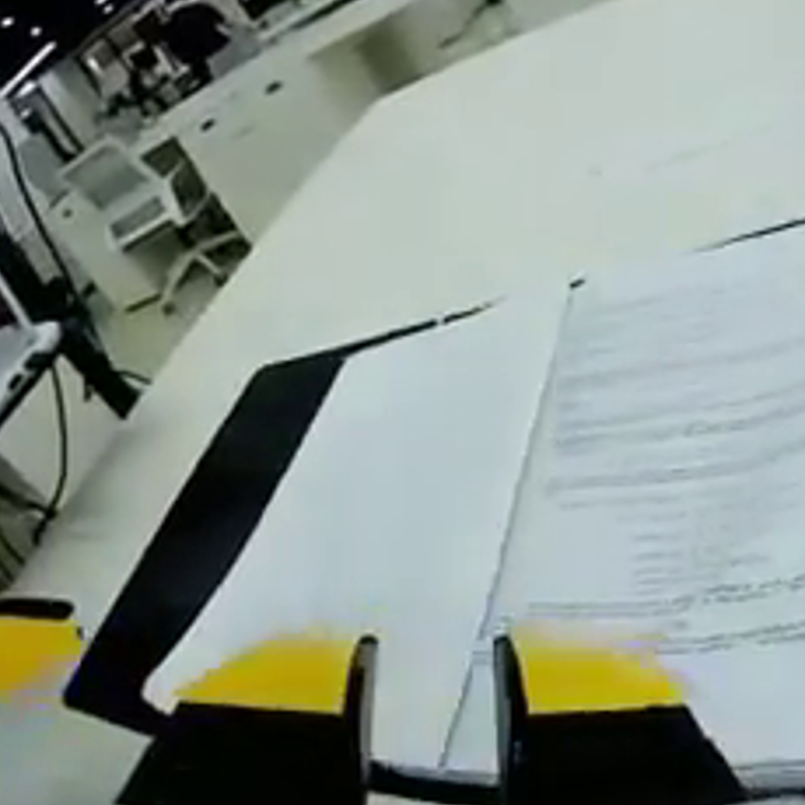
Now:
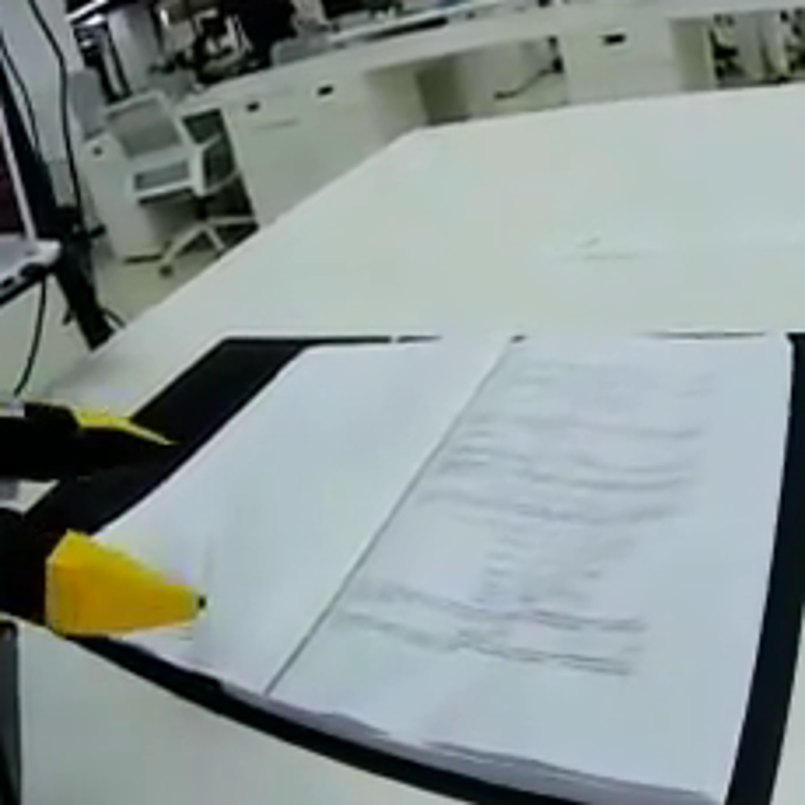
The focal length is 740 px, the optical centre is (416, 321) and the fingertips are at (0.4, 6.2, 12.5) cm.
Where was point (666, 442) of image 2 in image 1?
[779, 359]
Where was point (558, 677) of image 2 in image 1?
[758, 657]
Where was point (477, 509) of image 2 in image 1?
[604, 490]
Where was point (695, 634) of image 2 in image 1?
out of view
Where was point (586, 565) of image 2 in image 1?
[748, 522]
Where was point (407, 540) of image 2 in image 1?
[541, 547]
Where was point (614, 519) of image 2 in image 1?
[756, 461]
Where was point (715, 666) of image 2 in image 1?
out of view
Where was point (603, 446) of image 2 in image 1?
[713, 382]
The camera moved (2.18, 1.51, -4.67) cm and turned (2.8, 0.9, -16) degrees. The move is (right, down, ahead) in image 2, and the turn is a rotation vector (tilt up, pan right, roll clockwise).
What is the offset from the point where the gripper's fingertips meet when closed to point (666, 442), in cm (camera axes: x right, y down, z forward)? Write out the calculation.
In image 1: (779, 359)
Lens distortion: too large to triangulate
Depth ≈ 35.5 cm
Right of the camera ≈ 12.6 cm
Down from the camera ≈ 6.1 cm
Offset = (right, down, depth) − fingertips = (12.6, 6.1, 35.5) − (0.4, 6.2, 12.5) = (12.2, -0.1, 23.0) cm
Is that point where the fingertips would close? no
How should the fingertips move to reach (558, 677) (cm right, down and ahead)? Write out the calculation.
In image 1: (758, 657)
Lens distortion: too large to triangulate
Depth ≈ 24.8 cm
Right of the camera ≈ 5.2 cm
Down from the camera ≈ 13.2 cm
Offset = (right, down, depth) − fingertips = (5.2, 13.2, 24.8) − (0.4, 6.2, 12.5) = (4.8, 7.0, 12.3) cm
Is that point where the fingertips would close? no
